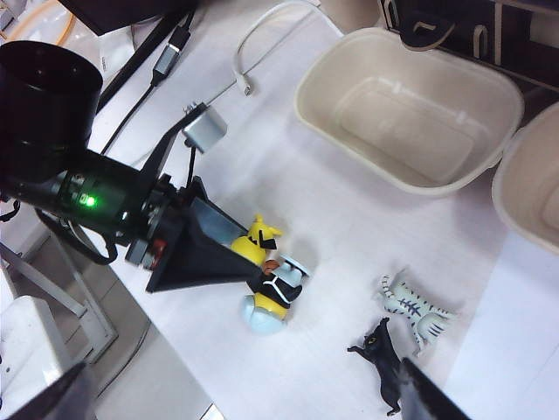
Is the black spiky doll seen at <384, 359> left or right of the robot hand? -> right
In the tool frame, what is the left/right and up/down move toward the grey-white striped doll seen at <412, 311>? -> 3.9 inches to the right / 5.3 inches down
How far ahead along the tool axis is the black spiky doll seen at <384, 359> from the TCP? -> 5.0 inches
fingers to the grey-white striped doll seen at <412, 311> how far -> 8.8 inches
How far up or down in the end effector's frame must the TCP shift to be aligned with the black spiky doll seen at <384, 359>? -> 6.2 inches down
